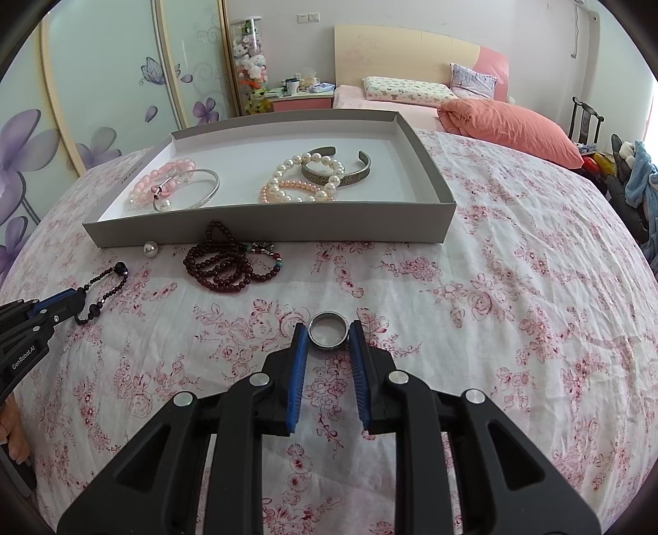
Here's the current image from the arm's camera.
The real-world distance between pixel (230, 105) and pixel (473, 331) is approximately 231.8cm.
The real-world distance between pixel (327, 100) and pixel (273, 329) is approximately 185.5cm.
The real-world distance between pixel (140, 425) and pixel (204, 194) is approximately 20.4cm.
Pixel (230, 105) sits 172.1cm from the camera.
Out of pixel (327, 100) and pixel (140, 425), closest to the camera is pixel (140, 425).
